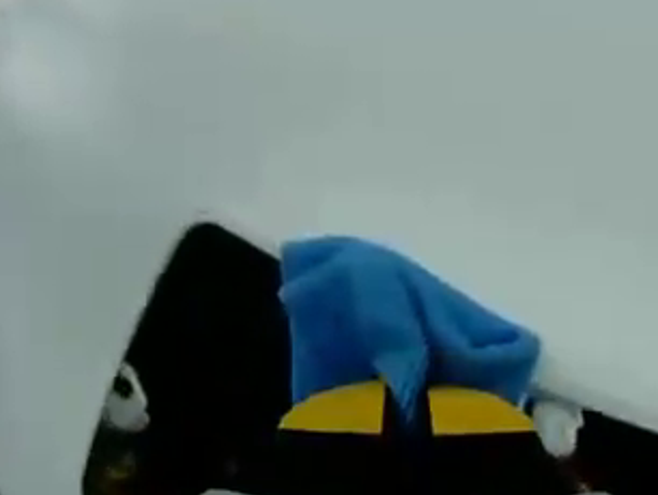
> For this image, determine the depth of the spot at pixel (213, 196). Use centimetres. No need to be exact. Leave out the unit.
18
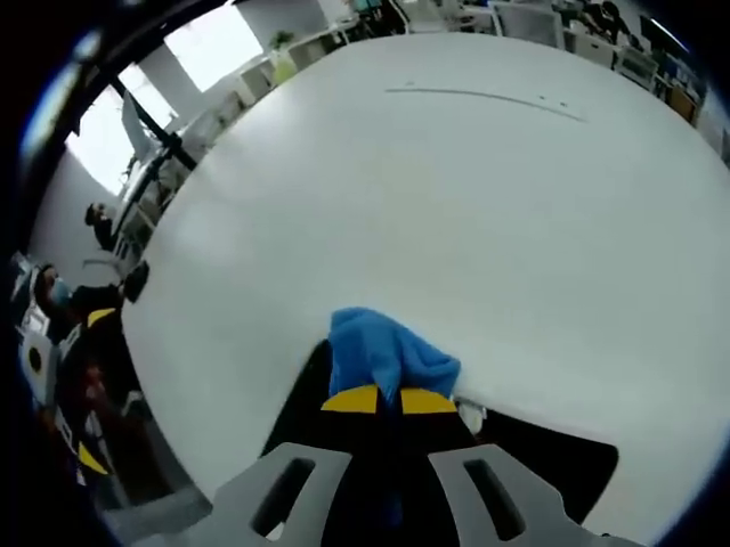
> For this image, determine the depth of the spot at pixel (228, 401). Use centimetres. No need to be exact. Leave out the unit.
16
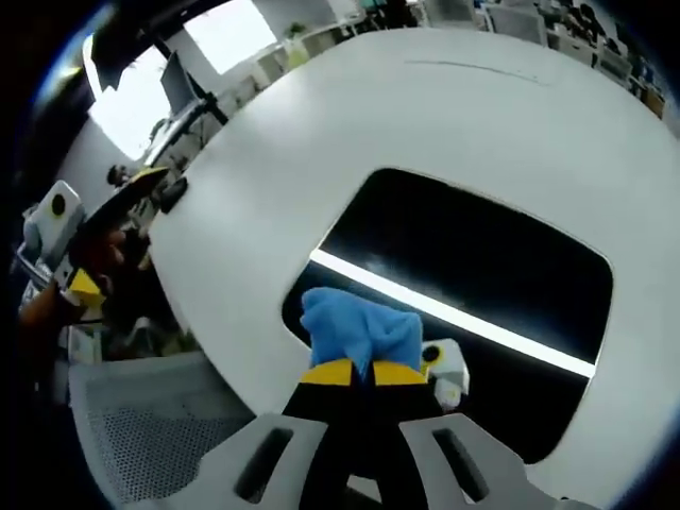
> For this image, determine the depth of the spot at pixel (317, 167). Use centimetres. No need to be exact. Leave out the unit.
23
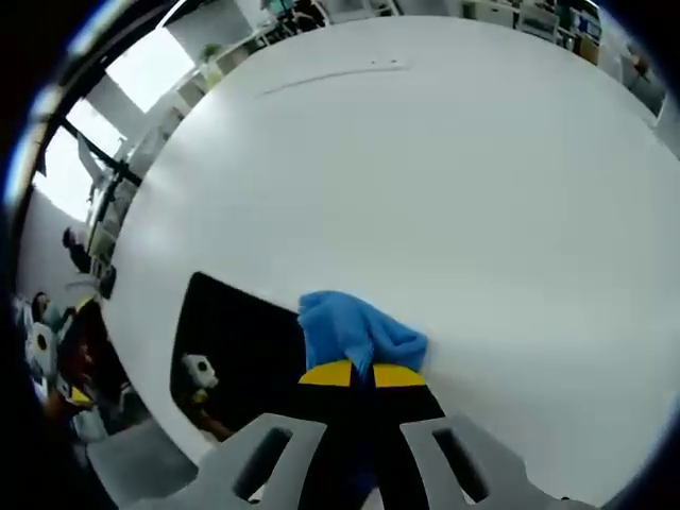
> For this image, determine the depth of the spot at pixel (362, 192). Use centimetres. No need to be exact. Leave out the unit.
17
